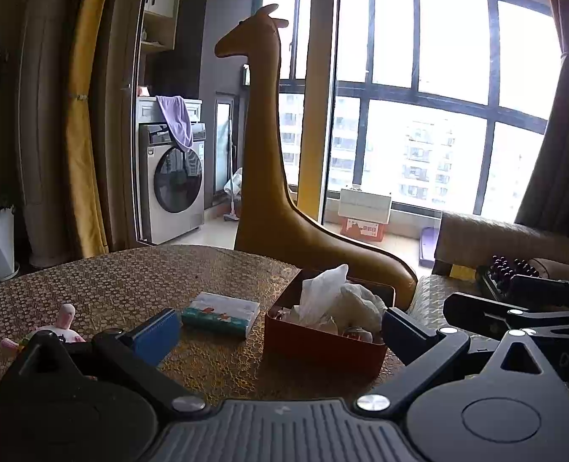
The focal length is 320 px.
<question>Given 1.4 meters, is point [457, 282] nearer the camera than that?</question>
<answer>yes</answer>
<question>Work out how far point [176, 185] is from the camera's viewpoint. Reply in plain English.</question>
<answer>Depth: 2.07 meters.</answer>
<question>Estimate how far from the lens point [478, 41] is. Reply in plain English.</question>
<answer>Close to 1.85 meters.</answer>
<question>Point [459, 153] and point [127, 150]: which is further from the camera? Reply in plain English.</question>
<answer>That's point [459, 153].</answer>
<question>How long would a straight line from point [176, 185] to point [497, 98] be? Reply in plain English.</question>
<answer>approx 2.57 meters</answer>
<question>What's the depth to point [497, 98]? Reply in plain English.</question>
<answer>Close to 1.95 meters.</answer>
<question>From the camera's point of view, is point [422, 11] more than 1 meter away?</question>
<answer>yes</answer>
